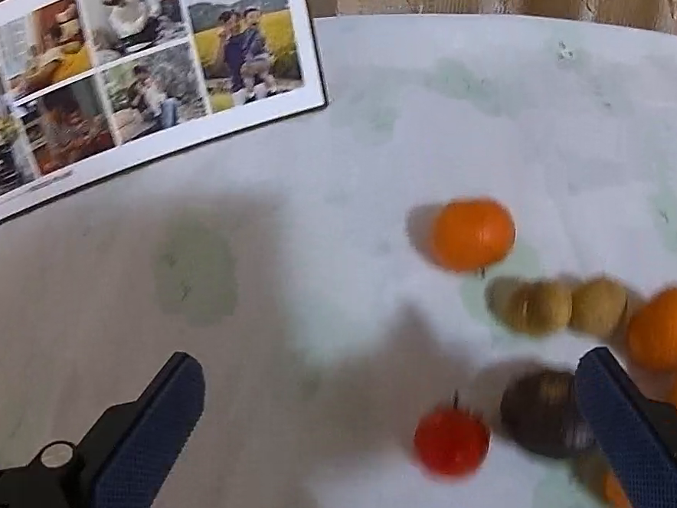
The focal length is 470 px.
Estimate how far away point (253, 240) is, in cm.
23.8
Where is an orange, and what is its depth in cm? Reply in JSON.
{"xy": [472, 233], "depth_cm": 20.4}
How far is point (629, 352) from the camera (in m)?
0.187
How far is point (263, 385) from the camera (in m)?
0.181
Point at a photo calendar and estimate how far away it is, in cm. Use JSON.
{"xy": [119, 61], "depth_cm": 25.0}
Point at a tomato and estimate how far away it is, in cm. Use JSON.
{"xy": [451, 444], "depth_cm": 14.5}
